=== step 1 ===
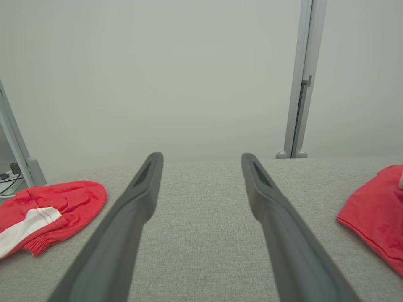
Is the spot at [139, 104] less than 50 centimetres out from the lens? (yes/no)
No.
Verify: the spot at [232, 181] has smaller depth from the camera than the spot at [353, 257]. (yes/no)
No.
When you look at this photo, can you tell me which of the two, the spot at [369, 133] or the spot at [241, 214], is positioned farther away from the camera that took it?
spot at [369, 133]
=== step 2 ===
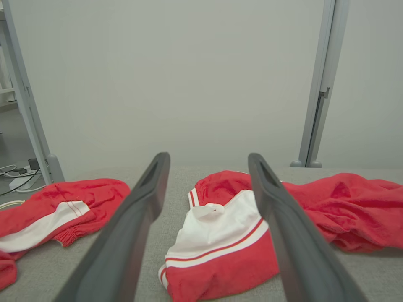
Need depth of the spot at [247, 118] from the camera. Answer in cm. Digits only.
68.6
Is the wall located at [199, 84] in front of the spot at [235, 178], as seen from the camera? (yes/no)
No.
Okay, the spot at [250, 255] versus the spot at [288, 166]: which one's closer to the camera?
spot at [250, 255]
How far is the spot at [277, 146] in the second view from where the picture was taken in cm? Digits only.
71.4
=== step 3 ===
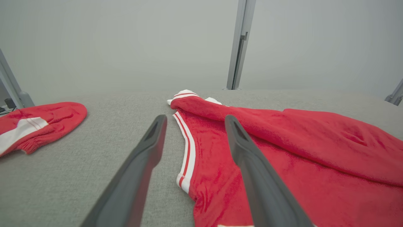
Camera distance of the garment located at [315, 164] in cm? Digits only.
22.0
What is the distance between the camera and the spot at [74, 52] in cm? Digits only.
60.7
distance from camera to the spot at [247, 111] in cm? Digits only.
28.3
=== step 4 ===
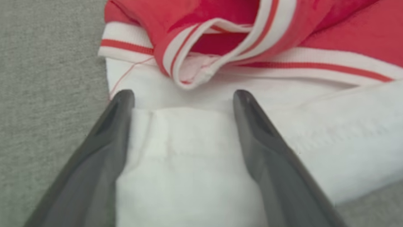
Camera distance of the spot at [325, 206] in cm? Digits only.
6.6
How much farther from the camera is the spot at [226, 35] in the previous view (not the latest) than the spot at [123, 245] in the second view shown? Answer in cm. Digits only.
58.2
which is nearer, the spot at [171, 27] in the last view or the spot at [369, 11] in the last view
spot at [171, 27] in the last view
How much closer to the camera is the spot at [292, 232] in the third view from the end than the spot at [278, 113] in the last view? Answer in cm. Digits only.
3.9
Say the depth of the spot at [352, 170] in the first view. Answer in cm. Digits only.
37.0
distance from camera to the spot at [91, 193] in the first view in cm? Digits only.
34.3
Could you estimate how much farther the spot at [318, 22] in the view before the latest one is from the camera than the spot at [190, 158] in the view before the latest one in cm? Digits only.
42.9
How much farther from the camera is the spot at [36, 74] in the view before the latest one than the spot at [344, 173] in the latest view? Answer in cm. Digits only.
54.2
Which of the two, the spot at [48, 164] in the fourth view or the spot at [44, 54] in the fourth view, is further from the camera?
spot at [44, 54] in the fourth view
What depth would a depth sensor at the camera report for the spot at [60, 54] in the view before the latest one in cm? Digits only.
60.4
